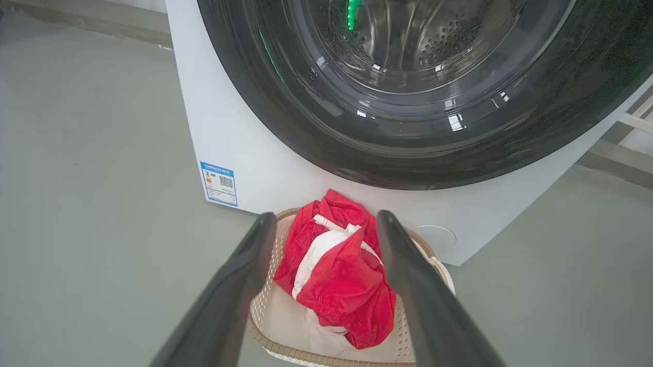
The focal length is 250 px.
(1) Pick the nearer of the basket at pixel (305, 353) and the point at (166, 58).
Solution: The basket at pixel (305, 353).
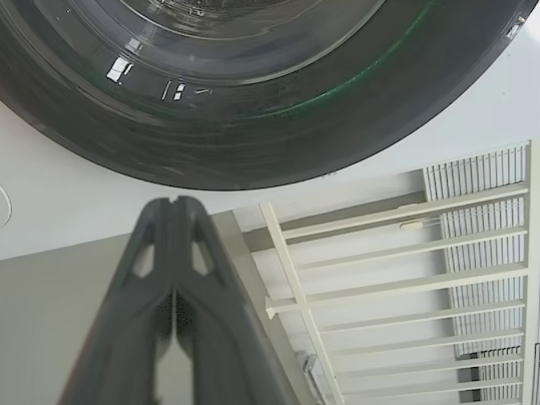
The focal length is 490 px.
(2) Pick the nearer of the point at (464, 79) and the point at (513, 121).
Solution: The point at (464, 79).
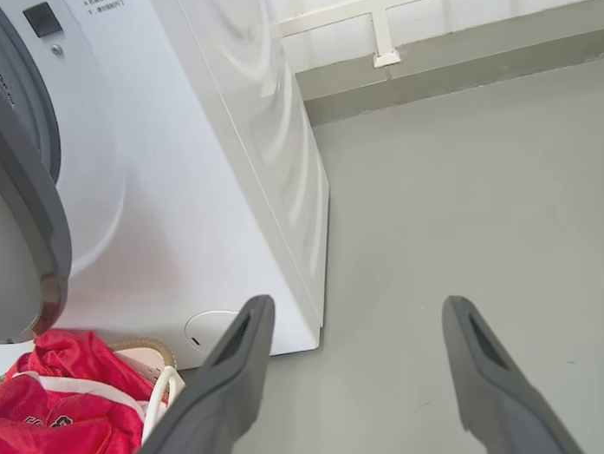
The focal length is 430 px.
(3) Pick the nearer of the point at (2, 72) and the clothes at pixel (51, 430).
Solution: The point at (2, 72).
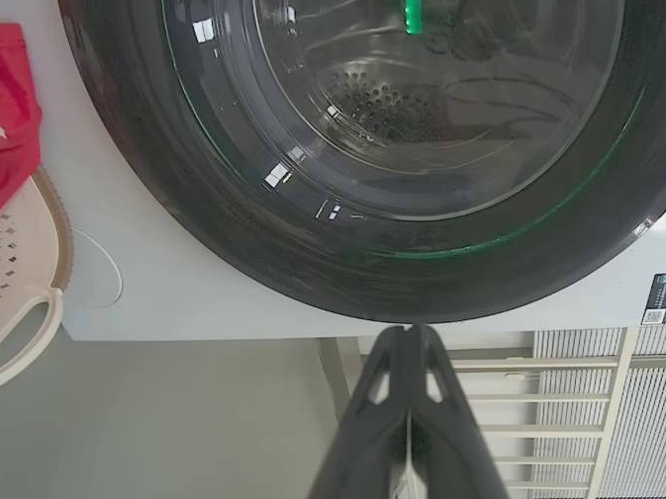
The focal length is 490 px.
(4) Pick the nearer of the point at (288, 273) and the point at (192, 101).
Solution: The point at (192, 101).
